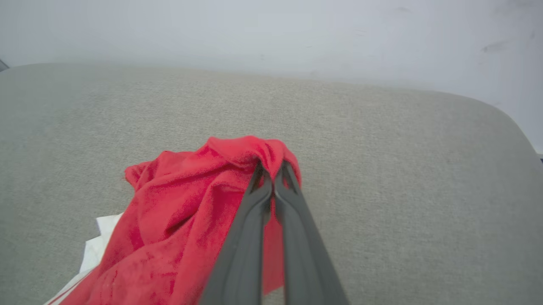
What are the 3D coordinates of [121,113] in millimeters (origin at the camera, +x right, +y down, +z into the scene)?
(-232, -57, 320)

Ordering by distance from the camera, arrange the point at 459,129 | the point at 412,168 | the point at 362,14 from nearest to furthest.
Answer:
the point at 412,168
the point at 459,129
the point at 362,14

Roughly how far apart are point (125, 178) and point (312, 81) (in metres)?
0.32

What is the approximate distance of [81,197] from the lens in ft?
0.79

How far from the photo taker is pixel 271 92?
345mm

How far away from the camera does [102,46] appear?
556mm

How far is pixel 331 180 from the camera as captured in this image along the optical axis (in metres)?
0.24

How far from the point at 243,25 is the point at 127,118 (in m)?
0.31

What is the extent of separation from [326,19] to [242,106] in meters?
0.27

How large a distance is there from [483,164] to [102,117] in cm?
54.8

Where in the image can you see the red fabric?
(191, 220)

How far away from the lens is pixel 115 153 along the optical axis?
27.4cm

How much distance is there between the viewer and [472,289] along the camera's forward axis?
0.601 ft

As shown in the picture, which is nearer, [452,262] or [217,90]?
[452,262]

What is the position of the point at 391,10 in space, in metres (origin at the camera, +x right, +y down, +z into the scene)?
(0.230, -0.264, 0.382)

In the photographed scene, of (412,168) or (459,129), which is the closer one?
(412,168)

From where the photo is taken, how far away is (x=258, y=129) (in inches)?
11.49

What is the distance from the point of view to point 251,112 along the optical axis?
1.028 feet
